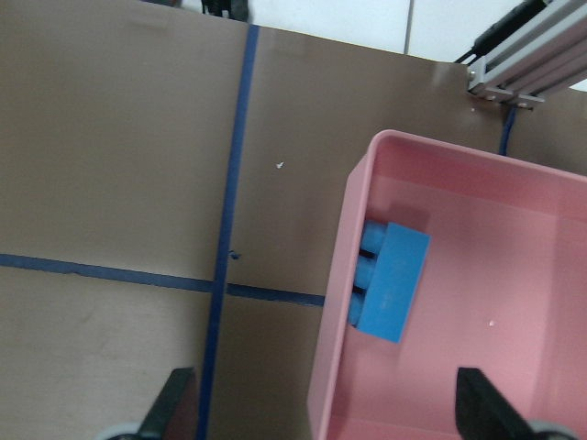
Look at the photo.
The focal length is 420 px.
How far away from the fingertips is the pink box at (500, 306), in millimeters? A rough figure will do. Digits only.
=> 295
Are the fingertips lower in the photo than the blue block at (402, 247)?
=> yes
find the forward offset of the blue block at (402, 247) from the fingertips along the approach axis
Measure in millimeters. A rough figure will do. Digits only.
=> 194
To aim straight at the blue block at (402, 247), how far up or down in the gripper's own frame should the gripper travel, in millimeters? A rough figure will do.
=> up 16
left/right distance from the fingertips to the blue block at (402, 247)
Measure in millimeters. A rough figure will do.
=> right 76
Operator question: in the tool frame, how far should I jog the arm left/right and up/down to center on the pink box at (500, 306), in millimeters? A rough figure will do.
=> right 178; down 47
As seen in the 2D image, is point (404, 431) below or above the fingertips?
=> below
